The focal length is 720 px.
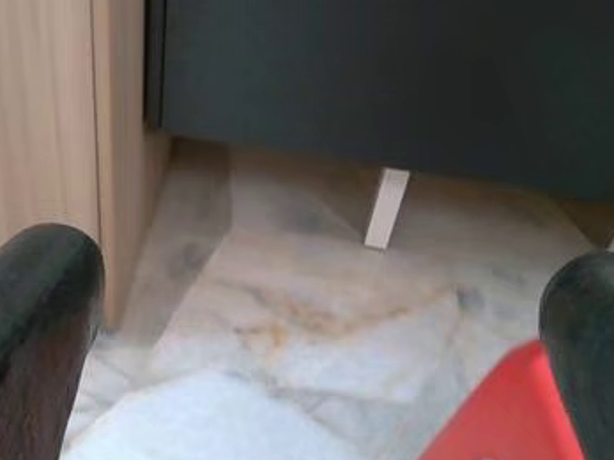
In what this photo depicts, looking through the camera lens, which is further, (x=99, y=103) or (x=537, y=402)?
(x=99, y=103)

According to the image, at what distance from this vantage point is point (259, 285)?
106.6cm

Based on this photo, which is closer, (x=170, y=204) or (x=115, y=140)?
(x=115, y=140)

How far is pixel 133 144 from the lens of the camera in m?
0.880

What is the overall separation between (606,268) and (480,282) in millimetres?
1083

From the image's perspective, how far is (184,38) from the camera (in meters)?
0.852

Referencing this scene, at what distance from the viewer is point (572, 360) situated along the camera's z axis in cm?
9.7

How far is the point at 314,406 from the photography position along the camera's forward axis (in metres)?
0.915

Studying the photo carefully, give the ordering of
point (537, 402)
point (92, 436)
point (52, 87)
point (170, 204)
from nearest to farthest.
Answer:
point (537, 402)
point (52, 87)
point (92, 436)
point (170, 204)

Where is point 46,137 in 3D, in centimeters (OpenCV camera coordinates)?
(-27.7, -9.9, 75.5)

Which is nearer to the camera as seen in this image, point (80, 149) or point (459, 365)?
point (80, 149)

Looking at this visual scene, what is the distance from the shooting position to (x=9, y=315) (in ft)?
0.245

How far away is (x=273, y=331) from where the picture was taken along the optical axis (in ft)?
3.288

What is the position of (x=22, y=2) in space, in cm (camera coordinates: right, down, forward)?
(-26.6, -21.2, 66.2)

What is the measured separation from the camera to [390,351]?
101.0 cm

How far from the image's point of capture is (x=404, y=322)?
1.057 metres

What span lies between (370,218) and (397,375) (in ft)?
0.890

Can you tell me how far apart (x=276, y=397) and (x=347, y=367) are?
0.373 ft

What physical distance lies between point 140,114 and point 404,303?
0.478m

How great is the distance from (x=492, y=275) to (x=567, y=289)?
43.38 inches

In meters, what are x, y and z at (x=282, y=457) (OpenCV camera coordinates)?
(-0.030, 0.272, 0.851)

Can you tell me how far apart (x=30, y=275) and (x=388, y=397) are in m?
0.902

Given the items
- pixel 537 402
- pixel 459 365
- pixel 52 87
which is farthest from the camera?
pixel 459 365
